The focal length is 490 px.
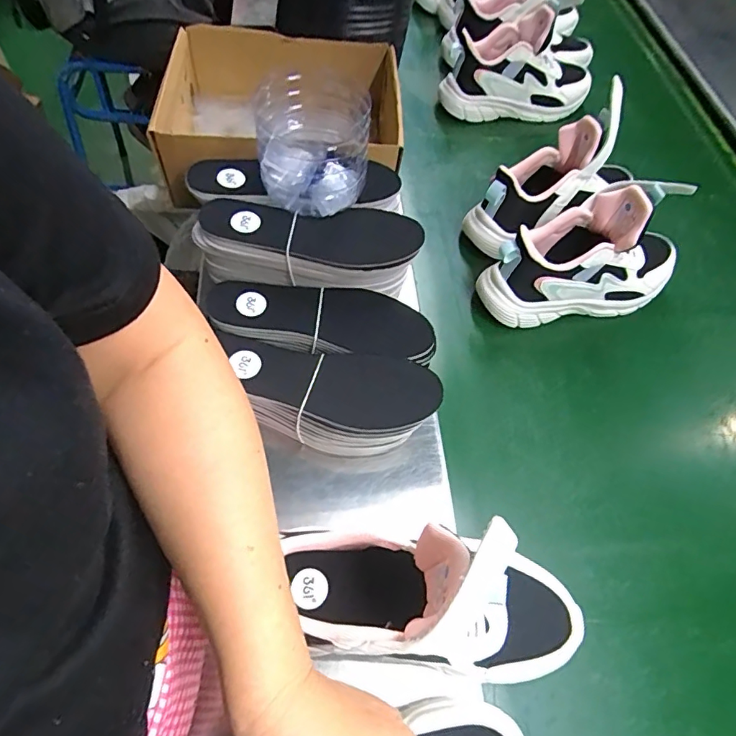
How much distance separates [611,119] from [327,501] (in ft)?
1.680

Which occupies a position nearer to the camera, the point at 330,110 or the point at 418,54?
the point at 330,110

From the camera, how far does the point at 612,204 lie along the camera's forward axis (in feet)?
1.697

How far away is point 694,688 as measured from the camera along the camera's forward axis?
40.5cm

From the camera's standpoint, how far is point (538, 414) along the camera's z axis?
0.517 m

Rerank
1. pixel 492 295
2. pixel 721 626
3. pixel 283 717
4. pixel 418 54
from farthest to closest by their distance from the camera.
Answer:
pixel 418 54 → pixel 492 295 → pixel 721 626 → pixel 283 717

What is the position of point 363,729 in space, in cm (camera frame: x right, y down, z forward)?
(-0.2, 16.4, 22.4)

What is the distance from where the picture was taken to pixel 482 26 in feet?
2.554

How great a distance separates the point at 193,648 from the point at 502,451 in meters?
0.322

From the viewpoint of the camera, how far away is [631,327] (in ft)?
1.994

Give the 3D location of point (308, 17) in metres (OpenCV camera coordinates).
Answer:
(-0.077, -0.452, 0.635)

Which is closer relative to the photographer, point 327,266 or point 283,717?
point 283,717

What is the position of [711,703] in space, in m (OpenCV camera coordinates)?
(0.279, 0.273, 0.400)

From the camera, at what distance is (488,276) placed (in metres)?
0.568

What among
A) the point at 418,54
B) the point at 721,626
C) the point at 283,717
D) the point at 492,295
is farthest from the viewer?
the point at 418,54

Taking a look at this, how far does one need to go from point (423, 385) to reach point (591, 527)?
213 millimetres

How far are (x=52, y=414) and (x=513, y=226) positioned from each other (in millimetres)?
537

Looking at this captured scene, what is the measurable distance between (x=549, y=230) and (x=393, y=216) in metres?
0.184

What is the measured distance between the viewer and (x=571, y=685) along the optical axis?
397mm

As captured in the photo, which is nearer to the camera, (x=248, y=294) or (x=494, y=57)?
(x=248, y=294)

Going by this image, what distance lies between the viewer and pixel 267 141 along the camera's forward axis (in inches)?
17.32

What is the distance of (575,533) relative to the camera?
45.5 centimetres

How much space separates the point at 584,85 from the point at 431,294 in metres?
0.455
